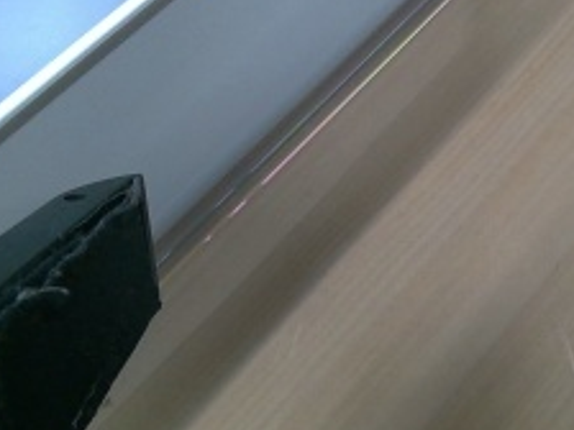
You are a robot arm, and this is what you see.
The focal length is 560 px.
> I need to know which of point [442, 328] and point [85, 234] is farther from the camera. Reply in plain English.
I'd go with point [442, 328].
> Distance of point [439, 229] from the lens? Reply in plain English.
Approximately 15.5cm.
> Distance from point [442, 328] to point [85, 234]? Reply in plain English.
Best guess: 9.9cm.
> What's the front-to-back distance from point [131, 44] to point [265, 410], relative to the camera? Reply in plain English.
That's about 4.0cm.
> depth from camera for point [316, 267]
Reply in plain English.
It's roughly 16.0cm from the lens.
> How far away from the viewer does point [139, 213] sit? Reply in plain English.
8.9cm or so.
